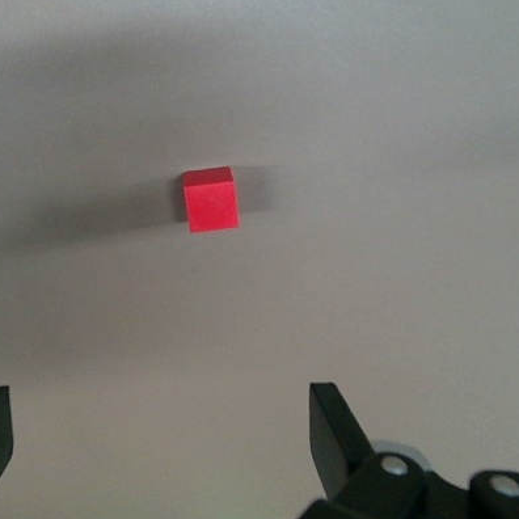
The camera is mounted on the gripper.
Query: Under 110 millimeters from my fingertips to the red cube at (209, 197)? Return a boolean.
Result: false
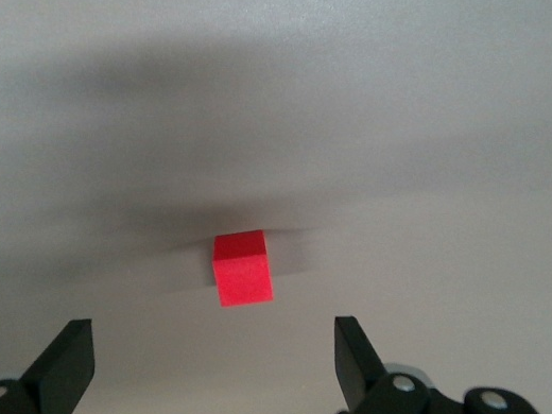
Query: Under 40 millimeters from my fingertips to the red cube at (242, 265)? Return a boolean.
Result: false
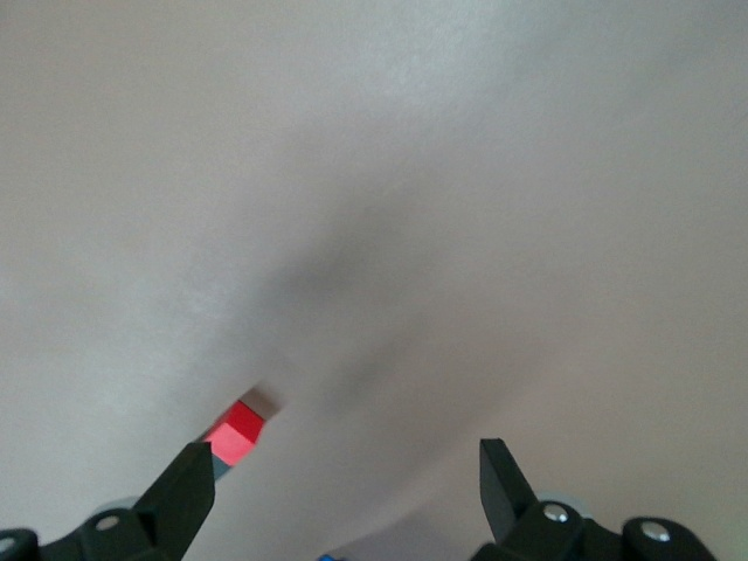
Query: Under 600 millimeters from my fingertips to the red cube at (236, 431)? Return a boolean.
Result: true
